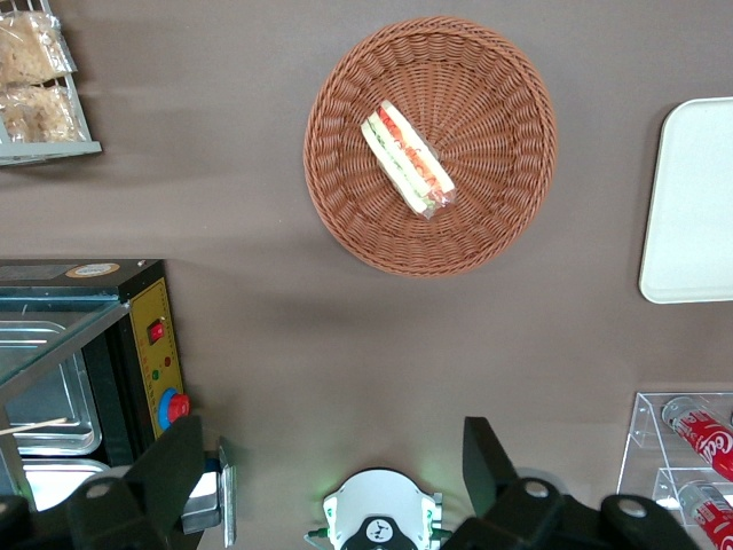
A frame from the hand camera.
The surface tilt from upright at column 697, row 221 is 89°.
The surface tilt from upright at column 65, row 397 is 84°.
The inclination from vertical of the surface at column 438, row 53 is 31°.
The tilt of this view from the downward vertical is 19°.
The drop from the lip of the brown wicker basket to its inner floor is 4.4cm.
